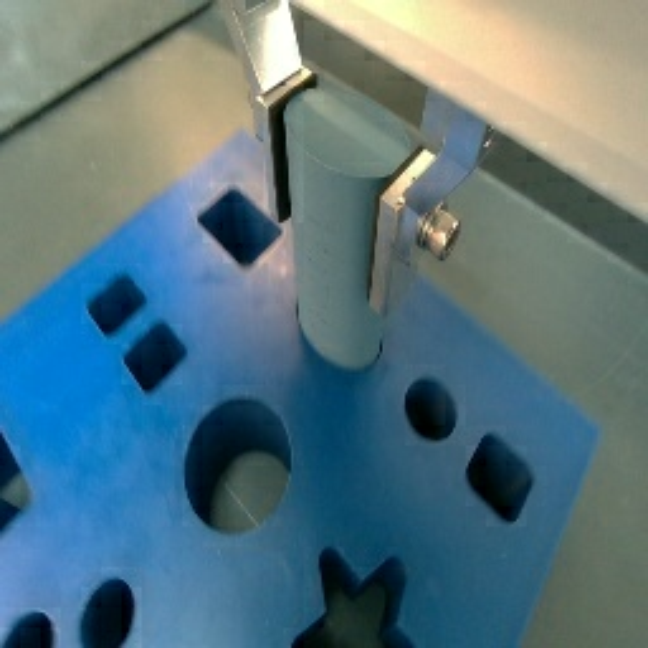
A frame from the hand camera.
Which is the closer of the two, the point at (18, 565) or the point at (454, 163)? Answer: the point at (454, 163)
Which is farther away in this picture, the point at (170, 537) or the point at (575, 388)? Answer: the point at (575, 388)
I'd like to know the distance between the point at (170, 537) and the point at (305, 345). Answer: 8.1 centimeters
